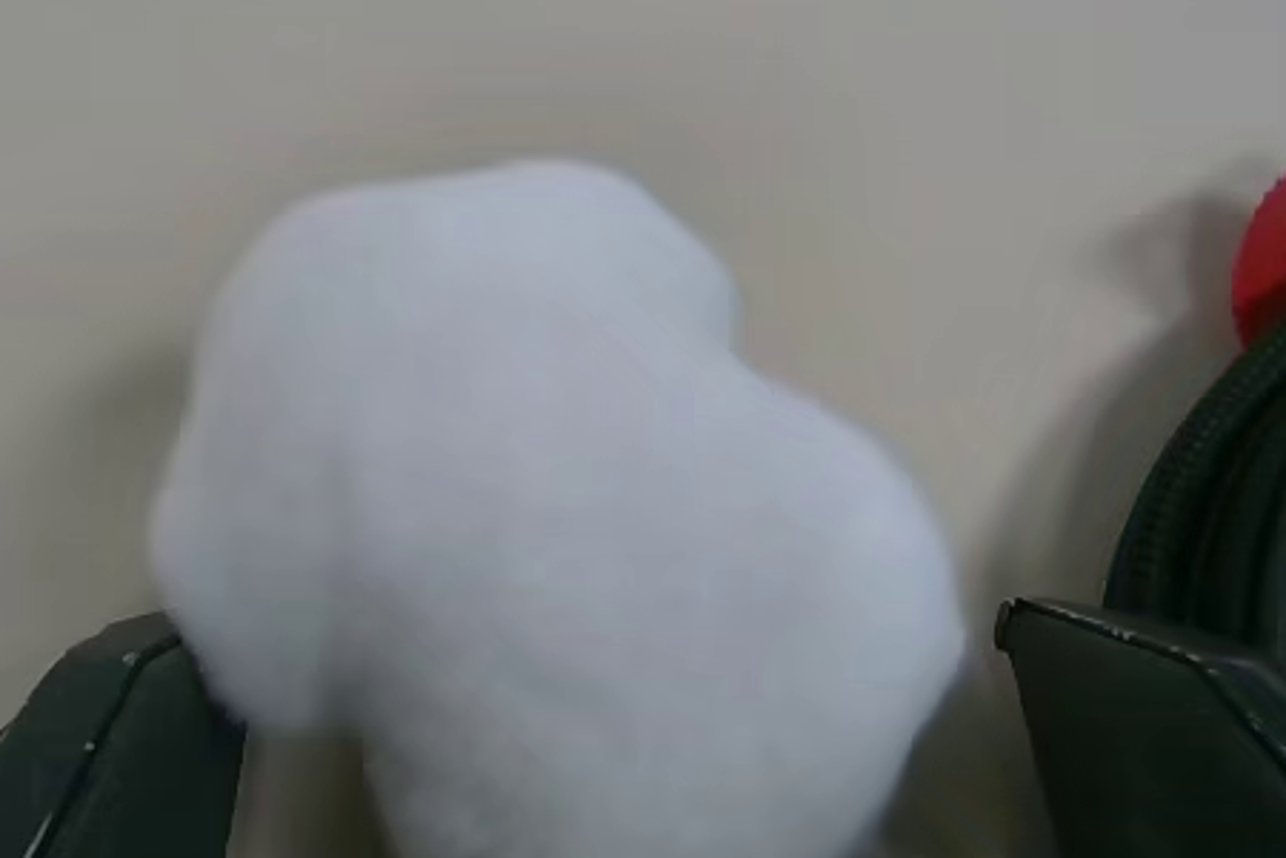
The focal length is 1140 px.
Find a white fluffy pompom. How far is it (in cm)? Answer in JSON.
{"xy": [547, 553], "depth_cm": 7.5}
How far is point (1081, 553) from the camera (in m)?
0.112
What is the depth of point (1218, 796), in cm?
7.1
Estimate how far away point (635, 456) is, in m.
0.078
